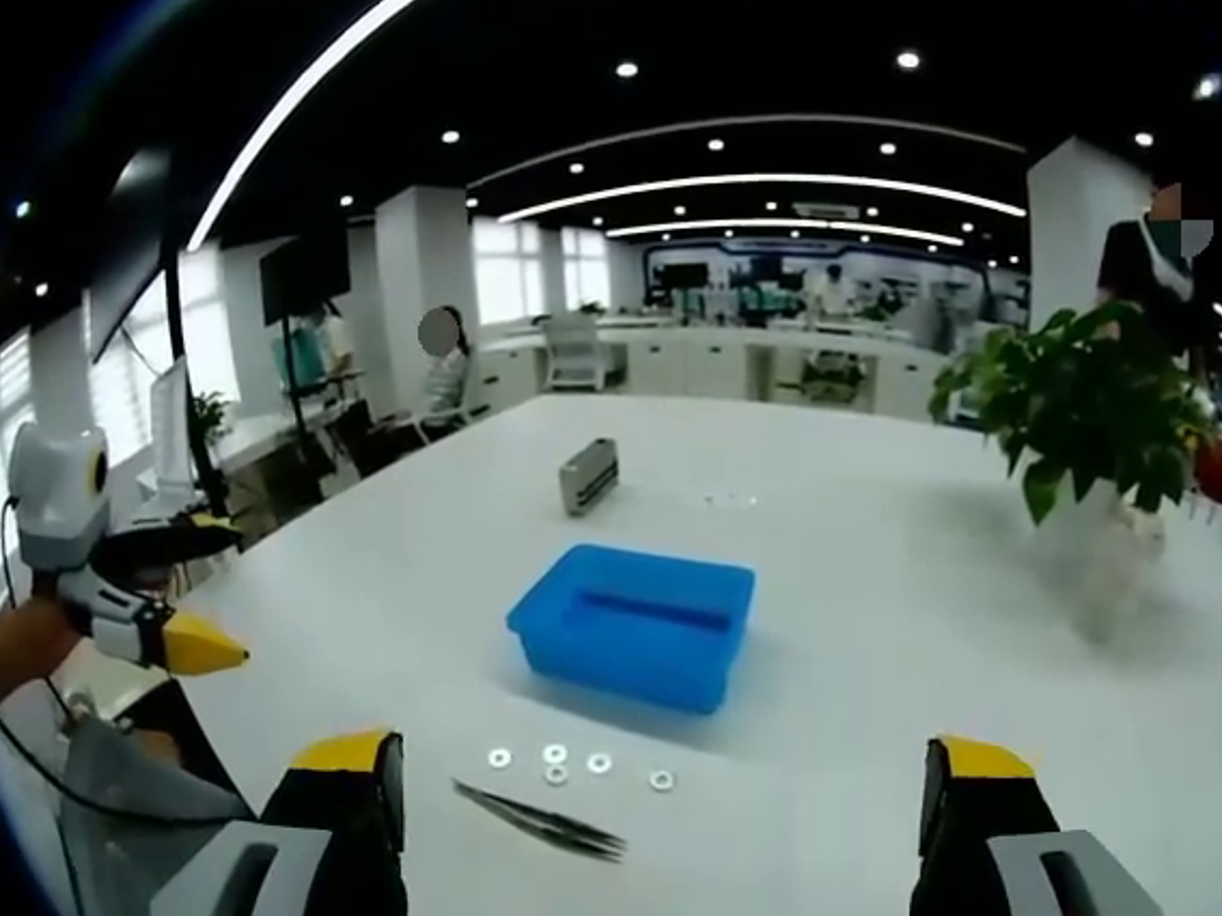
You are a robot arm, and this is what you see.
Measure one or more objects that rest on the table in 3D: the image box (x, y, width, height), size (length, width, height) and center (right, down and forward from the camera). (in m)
blue plastic bin: [506, 545, 248, 168], [0.171, 0.123, 0.053], [0.016, 0.130, 0.341] m

